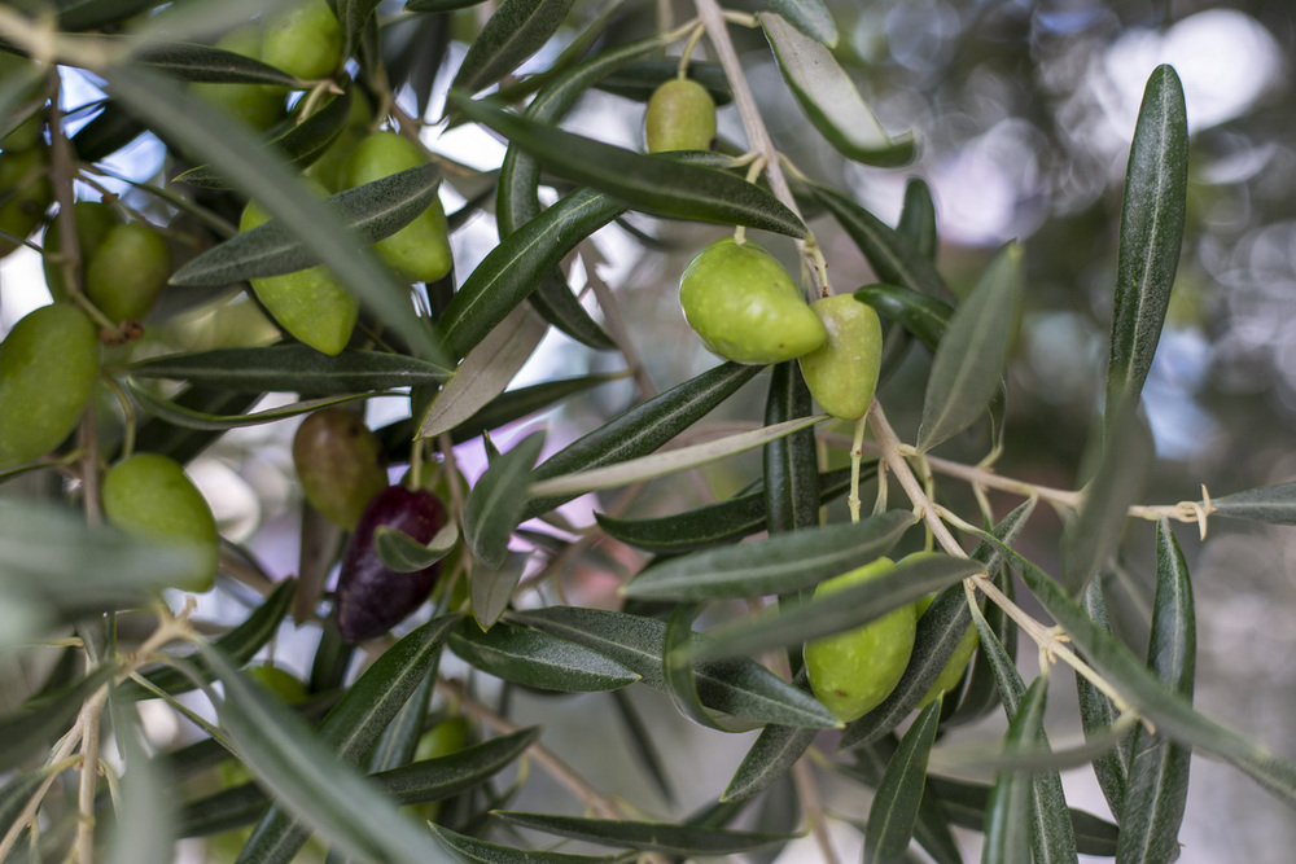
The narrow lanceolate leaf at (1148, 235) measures 8 mm across.
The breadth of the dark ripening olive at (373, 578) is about 14 mm.
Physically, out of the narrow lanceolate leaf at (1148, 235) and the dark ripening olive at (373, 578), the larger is the narrow lanceolate leaf.
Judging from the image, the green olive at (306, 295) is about 23 mm long.
